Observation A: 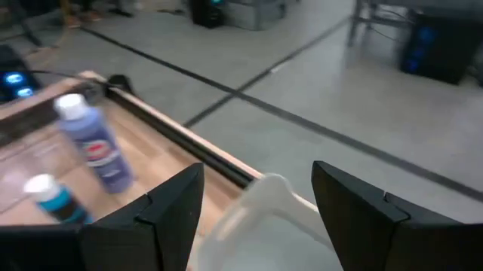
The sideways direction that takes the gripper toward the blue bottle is left.
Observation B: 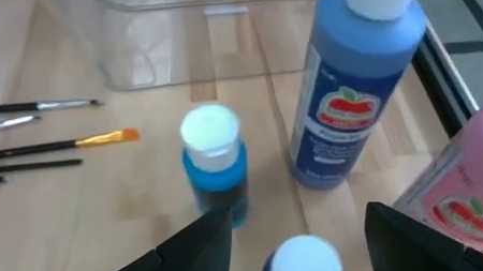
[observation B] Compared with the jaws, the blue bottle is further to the right in the image.
